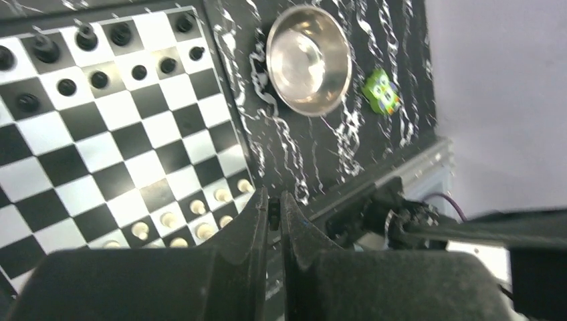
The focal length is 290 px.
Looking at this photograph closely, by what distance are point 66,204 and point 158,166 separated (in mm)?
90

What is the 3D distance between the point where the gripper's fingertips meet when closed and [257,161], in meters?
0.252

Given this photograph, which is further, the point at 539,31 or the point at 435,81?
the point at 435,81

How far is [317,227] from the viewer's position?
46.8cm

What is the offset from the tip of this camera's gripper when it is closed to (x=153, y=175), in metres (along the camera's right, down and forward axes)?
(-0.133, -0.005, 0.163)

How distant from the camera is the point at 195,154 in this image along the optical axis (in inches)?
13.19

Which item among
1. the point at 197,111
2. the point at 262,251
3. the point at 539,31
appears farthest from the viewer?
the point at 539,31

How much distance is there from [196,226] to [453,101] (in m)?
0.579

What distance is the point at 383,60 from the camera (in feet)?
1.662

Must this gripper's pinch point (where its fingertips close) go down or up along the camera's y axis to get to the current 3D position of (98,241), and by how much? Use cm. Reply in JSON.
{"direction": "down", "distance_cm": 6.1}

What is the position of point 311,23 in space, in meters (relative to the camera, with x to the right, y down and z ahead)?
(0.045, -0.191, 0.392)

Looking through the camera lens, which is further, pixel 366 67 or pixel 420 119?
pixel 420 119

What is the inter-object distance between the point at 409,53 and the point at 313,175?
30.9 cm

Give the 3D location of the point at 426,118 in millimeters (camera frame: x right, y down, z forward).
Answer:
(311, -95, 602)

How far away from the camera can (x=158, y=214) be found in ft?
1.053

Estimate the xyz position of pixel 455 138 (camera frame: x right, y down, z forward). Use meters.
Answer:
(0.397, -0.057, 0.643)

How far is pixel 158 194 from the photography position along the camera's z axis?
318 mm

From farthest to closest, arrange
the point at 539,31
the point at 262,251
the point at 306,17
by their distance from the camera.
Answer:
the point at 539,31 > the point at 306,17 > the point at 262,251

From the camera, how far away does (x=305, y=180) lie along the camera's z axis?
1.476 ft

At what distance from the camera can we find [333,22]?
0.387 m

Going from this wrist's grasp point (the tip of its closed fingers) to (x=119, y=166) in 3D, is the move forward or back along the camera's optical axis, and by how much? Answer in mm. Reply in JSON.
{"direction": "forward", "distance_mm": 144}

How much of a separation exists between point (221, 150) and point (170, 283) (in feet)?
1.073

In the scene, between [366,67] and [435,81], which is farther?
[435,81]

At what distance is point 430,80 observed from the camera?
59.1 cm

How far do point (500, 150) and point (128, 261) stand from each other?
72.2 cm

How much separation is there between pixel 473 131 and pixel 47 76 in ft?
2.332

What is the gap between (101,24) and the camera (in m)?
0.269
